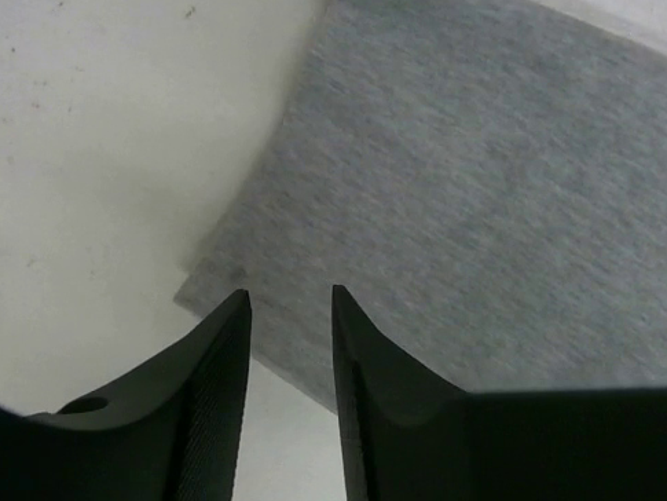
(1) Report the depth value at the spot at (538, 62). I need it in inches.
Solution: 7.7 inches or so.
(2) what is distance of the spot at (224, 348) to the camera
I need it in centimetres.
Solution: Around 10.3 centimetres.
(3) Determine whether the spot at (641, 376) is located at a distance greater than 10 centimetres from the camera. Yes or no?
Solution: yes
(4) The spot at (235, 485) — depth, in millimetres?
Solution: Maybe 242 millimetres.
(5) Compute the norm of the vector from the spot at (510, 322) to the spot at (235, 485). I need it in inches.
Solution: About 5.5 inches, straight-line.
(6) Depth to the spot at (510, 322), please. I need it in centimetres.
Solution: It's roughly 21.7 centimetres from the lens.
